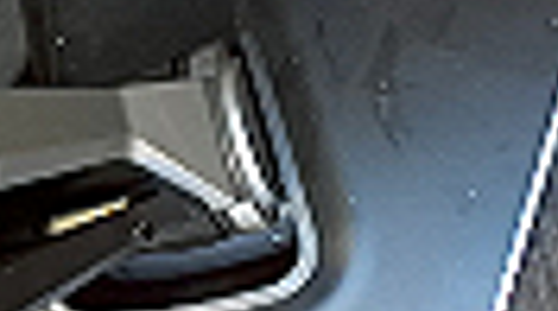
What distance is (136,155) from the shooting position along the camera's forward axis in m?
0.25

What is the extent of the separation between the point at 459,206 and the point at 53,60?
0.34 meters

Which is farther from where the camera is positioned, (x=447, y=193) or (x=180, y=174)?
(x=447, y=193)

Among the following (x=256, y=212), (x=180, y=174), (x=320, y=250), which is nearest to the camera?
(x=180, y=174)

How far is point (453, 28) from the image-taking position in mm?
381

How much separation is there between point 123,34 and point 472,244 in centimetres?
30.4

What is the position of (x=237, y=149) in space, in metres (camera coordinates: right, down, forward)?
(-0.024, -0.004, 0.319)

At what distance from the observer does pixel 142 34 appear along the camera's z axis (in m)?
0.45

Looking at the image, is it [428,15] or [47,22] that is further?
[47,22]

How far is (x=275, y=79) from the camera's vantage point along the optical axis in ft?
1.32

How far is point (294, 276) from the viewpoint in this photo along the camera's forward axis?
373mm

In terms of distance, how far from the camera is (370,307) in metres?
0.39

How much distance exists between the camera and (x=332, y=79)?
1.296 feet

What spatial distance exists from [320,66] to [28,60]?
248mm

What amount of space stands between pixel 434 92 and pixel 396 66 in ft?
0.10

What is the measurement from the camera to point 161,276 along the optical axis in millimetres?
449

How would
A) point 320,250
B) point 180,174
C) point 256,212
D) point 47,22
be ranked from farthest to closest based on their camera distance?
point 47,22 → point 320,250 → point 256,212 → point 180,174

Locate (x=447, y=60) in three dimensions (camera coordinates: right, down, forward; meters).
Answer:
(0.107, -0.063, 0.382)

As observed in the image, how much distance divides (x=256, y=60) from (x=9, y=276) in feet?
0.78

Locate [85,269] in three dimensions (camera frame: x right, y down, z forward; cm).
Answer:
(-7.1, 4.2, 19.9)

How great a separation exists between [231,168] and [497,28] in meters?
0.20

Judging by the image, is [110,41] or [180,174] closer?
[180,174]

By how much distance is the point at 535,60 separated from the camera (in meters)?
0.37
